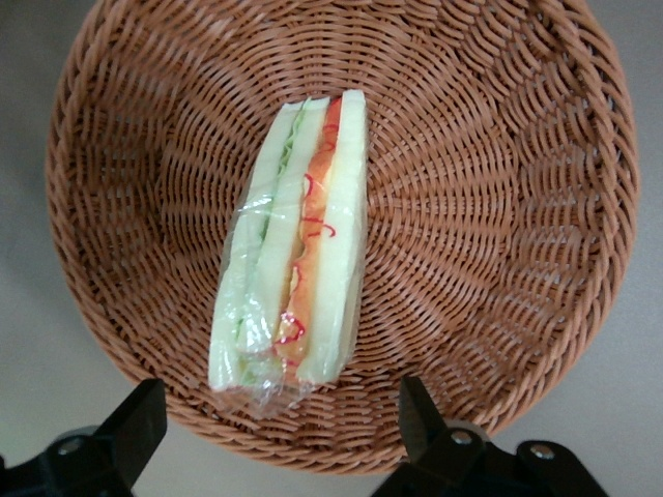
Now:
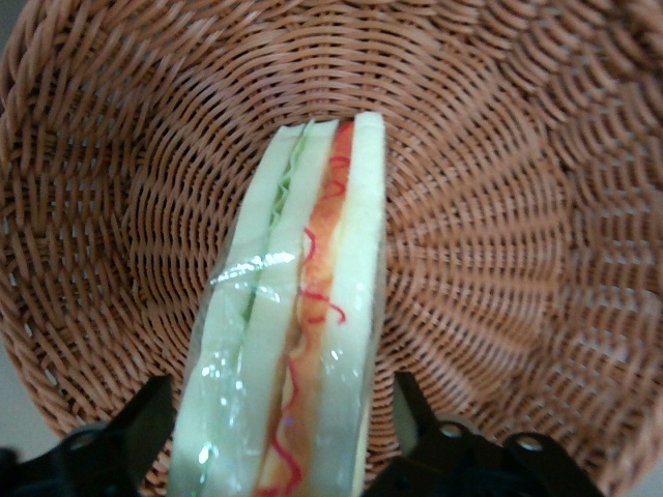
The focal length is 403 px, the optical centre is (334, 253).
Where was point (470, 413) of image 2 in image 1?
[443, 340]
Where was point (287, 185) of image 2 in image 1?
[291, 146]
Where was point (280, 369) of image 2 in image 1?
[288, 270]
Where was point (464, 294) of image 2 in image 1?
[433, 237]
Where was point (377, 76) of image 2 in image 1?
[360, 62]
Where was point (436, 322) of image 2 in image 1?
[411, 260]
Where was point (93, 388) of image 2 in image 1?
[135, 320]
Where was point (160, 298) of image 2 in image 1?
[186, 250]
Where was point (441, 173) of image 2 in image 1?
[412, 138]
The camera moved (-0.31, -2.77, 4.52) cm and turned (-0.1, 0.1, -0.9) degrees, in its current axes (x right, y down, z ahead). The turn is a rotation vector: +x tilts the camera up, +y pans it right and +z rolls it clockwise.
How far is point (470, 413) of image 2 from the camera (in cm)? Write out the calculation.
Match in image 1: (443, 340)
Lens distortion: small
With the camera's turn undone = (443, 340) rotated by (0.1, -0.1, 0.9) degrees = (441, 341)
Disparity in y = 341 - 413 = -72 px
Pixels from centre = 341 - 253 = 88 px
Depth = (focal length * move down - pixels from centre * move ahead) / disparity = (403 * (-2.77) - 88 * 4.52) / (-72) = (-1116.31 - 397.76) / (-72) = -1514.07 / (-72) = 21.0 cm
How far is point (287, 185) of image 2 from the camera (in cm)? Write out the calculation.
Match in image 1: (291, 146)
Lens distortion: small
With the camera's turn undone = (291, 146) rotated by (0.1, -0.1, 0.9) degrees = (292, 145)
Disparity in y = 145 - 185 = -40 px
Pixels from centre = 145 - 253 = -108 px
Depth = (focal length * move down - pixels from centre * move ahead) / disparity = (403 * (-2.77) - (-108) * 4.52) / (-40) = (-1116.31 - (-488.16)) / (-40) = -628.15 / (-40) = 15.7 cm
